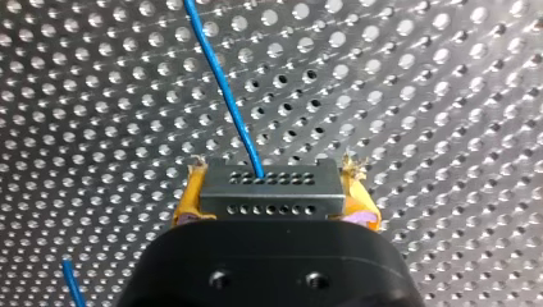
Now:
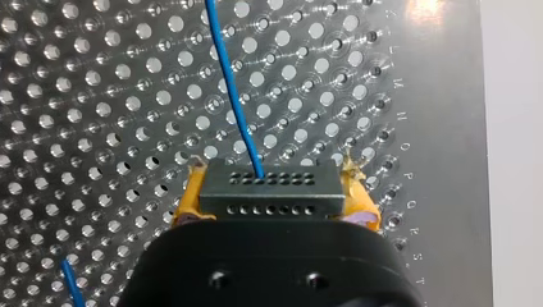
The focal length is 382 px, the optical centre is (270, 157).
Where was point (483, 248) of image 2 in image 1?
out of view
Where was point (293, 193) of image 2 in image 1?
moved
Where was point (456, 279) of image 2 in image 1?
out of view
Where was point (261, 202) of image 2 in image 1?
moved
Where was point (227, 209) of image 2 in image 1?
moved
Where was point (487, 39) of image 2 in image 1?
out of view
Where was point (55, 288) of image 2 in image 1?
hidden
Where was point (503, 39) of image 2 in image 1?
out of view
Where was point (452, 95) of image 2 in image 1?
out of view
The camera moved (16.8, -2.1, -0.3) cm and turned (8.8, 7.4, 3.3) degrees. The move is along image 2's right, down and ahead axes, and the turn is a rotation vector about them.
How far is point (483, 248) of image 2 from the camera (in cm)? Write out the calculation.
Match in image 1: out of view, so can't triangulate
Depth ≈ 26.2 cm
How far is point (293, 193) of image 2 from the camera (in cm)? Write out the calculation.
Match in image 1: it moved, so can't triangulate
Depth ≈ 12.1 cm
